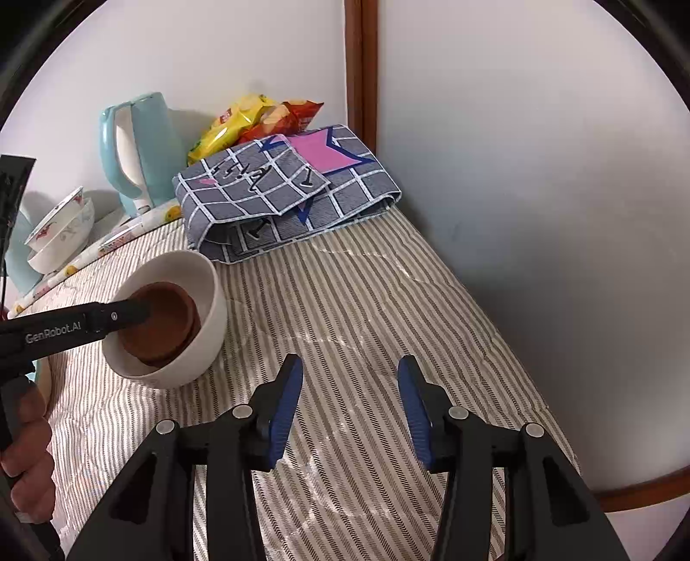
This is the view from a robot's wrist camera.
**Point x=277, y=74: less than 30 cm from camera? Write 1 for yes and 0 for no.**
0

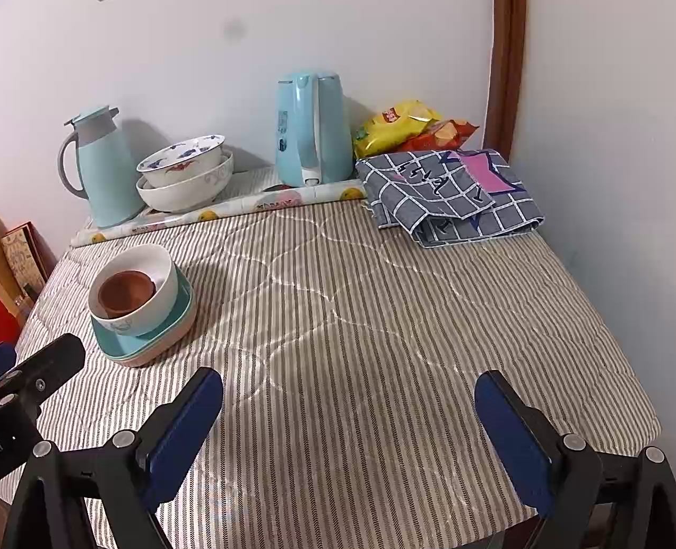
**Point x=313, y=74: less than 94 cm from camera? Write 1 for yes and 0 for no.**
1

